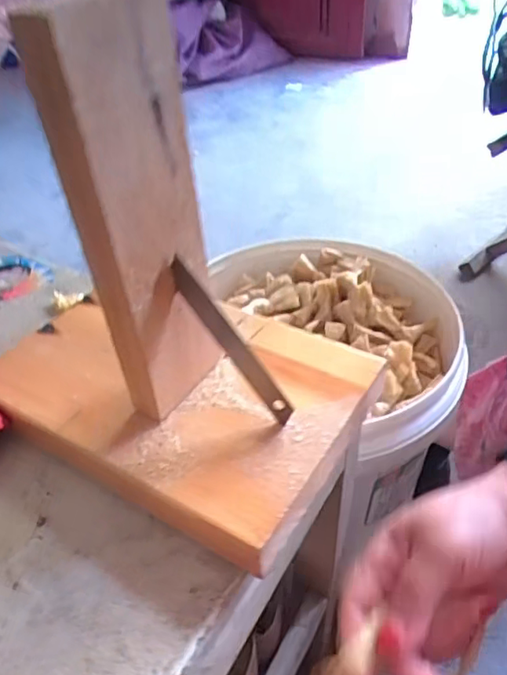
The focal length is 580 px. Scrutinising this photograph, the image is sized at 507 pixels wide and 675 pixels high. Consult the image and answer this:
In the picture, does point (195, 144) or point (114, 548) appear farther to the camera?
point (195, 144)

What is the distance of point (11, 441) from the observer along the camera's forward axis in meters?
0.336

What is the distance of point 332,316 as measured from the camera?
62.5 cm

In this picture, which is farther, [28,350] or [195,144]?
[195,144]

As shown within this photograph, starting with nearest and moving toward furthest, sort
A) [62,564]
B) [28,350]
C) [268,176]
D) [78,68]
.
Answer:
1. [78,68]
2. [62,564]
3. [28,350]
4. [268,176]

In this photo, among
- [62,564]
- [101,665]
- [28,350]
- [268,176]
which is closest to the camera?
[101,665]

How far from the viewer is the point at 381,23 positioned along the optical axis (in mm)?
2029

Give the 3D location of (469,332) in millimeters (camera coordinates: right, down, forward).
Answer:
(409, -9, 1084)

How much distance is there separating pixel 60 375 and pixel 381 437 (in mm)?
262

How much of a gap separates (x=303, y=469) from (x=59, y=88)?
19.3 cm

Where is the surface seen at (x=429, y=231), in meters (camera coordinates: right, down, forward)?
(0.383, -0.229, 1.257)

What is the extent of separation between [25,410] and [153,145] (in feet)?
0.566

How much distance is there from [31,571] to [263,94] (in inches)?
81.65

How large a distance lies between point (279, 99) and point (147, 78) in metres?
1.959

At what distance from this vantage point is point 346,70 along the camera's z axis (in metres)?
1.932

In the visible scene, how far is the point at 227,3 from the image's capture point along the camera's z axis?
2286 millimetres

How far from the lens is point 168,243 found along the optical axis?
10.65 inches

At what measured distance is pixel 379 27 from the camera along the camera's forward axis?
2.036 m

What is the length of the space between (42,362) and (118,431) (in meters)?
0.085

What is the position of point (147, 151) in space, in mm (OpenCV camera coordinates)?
(-43, -75, 238)

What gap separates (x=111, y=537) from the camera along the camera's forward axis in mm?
287

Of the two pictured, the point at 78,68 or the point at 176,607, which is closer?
the point at 78,68

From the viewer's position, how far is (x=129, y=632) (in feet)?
0.818
